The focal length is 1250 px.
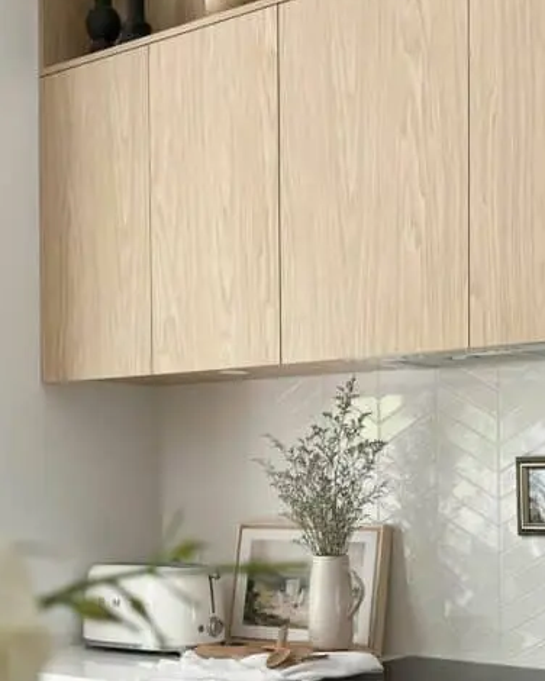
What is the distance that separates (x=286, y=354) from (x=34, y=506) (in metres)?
0.77

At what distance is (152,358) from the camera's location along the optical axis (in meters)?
2.81

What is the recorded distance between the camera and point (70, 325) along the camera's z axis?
2983mm

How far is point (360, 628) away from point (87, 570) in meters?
0.70

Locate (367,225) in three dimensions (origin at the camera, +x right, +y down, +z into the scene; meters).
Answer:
(0.19, -0.22, 2.46)

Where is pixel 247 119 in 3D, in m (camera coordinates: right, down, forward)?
(-0.05, -0.46, 2.69)

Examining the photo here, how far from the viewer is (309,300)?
254cm

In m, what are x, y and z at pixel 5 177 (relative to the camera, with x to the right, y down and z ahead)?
(-0.62, -0.37, 3.00)

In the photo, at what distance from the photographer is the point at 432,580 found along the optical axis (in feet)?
8.79

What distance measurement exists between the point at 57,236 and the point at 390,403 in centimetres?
90

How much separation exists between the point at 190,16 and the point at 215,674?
1.64m

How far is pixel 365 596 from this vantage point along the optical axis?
107 inches

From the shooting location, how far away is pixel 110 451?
124 inches

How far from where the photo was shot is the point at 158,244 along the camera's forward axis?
2837 millimetres

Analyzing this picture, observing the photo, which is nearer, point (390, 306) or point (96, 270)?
point (390, 306)

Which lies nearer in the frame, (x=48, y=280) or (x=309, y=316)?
(x=309, y=316)

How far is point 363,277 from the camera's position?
2457 mm

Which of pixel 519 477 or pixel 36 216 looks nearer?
pixel 519 477

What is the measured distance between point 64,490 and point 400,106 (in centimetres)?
124

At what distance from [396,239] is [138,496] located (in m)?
1.14

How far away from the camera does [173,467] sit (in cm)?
323
